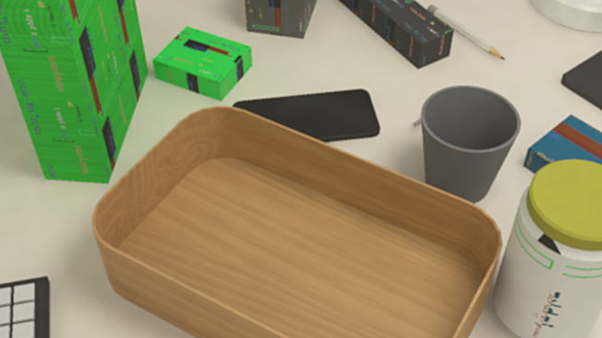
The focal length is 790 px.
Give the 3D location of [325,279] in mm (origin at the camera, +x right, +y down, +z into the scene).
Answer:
(21, 96, 679)

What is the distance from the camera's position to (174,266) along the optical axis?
690 mm

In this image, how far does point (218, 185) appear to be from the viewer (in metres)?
0.757

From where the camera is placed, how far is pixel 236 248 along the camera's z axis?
704 millimetres

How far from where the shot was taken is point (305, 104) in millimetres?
830

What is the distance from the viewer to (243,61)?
2.822 feet

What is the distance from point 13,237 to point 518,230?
17.45 inches

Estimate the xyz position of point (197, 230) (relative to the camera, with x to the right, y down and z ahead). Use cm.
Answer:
(-9.4, 5.6, 71.8)

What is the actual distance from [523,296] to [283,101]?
13.48 inches

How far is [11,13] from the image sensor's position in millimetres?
626

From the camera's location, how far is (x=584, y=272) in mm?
556

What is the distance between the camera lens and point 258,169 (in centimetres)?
77.1

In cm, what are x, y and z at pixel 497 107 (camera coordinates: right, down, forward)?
(18.2, -5.7, 72.8)

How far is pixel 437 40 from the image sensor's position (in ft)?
2.846

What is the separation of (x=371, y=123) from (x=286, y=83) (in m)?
0.116
